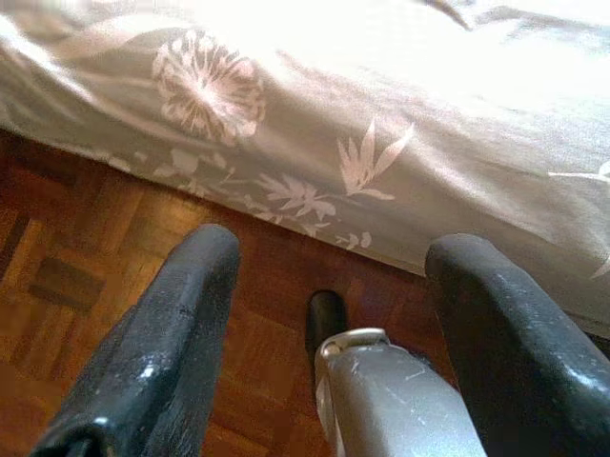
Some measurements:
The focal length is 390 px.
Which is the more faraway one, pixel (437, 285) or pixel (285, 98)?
pixel (285, 98)

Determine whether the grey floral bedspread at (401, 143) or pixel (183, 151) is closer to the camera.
the grey floral bedspread at (401, 143)

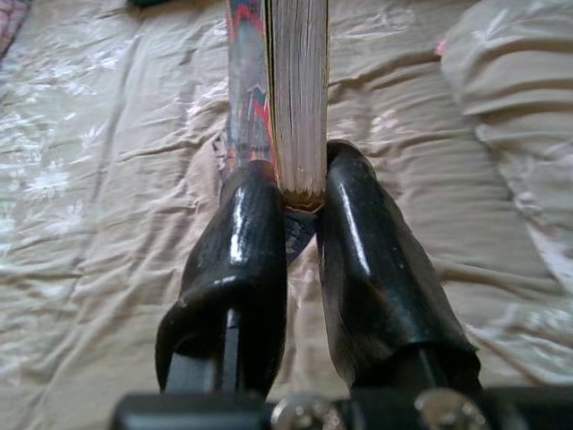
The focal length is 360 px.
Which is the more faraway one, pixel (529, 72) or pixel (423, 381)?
pixel (529, 72)

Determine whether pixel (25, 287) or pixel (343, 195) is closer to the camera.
pixel (343, 195)

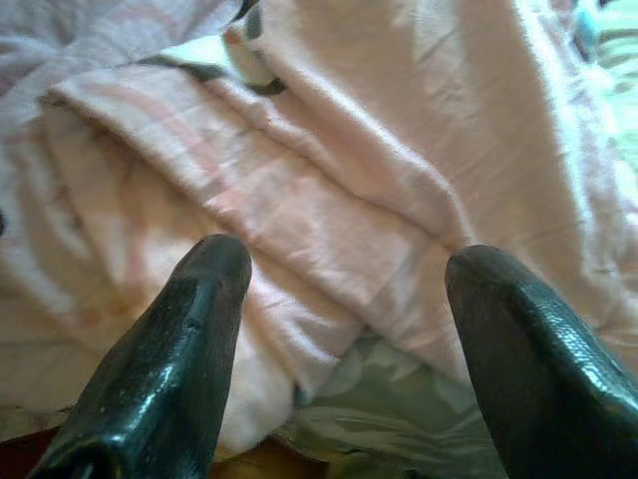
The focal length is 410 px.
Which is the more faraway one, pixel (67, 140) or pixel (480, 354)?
pixel (67, 140)

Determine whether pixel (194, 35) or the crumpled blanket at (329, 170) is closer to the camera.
the crumpled blanket at (329, 170)

